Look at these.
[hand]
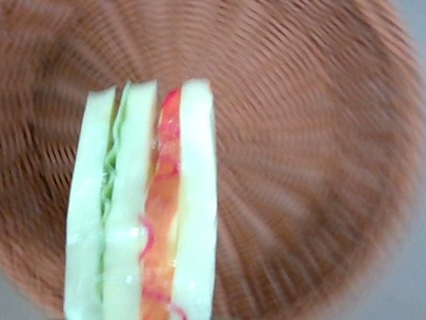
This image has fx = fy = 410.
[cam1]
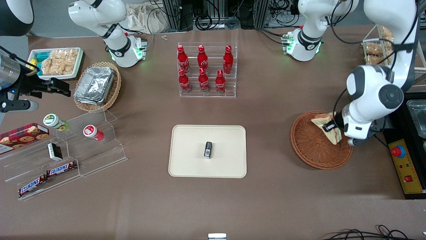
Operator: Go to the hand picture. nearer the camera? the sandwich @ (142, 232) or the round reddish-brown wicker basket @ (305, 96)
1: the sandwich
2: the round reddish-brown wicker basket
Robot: 1
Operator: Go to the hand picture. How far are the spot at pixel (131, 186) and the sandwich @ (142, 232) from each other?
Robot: 0.014 m.
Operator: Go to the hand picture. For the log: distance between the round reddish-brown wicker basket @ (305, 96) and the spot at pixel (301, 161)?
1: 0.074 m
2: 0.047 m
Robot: 2
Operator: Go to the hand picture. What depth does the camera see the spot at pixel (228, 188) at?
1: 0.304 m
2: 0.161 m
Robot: 1
